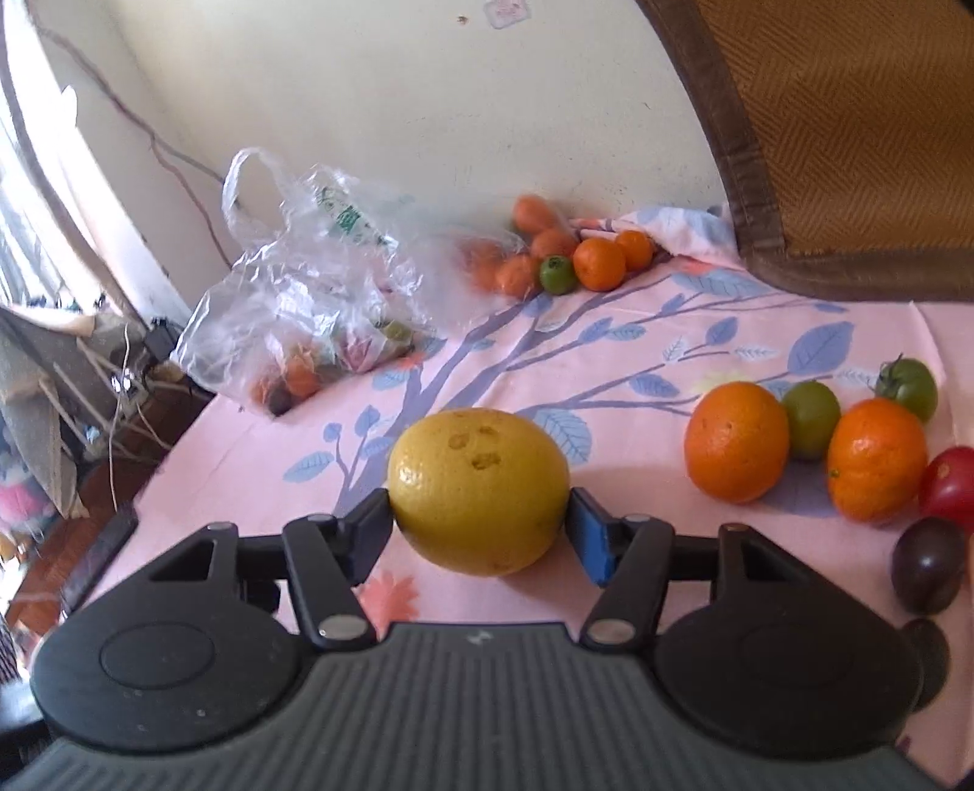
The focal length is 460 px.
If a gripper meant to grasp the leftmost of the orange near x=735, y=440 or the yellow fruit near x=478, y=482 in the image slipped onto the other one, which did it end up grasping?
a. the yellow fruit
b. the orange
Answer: b
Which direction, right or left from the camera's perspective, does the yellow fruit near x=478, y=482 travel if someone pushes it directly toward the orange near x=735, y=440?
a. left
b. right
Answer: b
